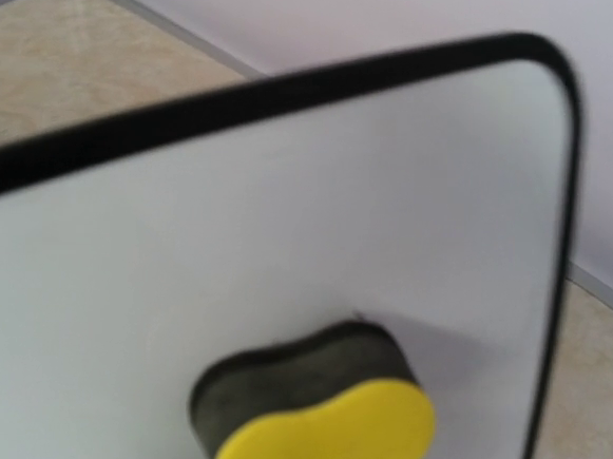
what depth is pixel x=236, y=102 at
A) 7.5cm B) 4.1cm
A
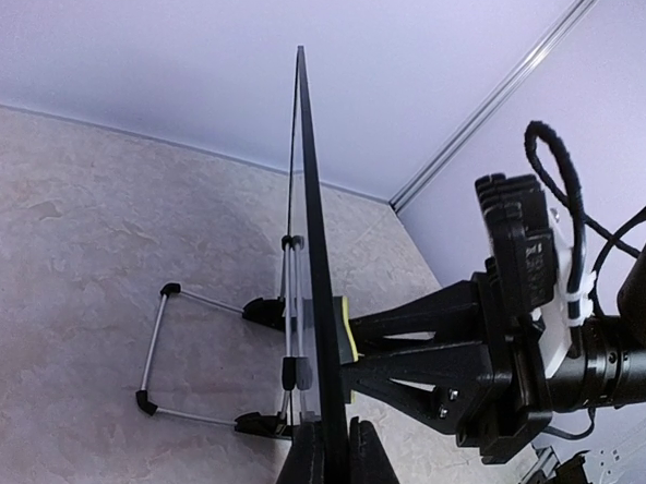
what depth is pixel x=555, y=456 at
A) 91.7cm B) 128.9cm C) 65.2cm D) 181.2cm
C
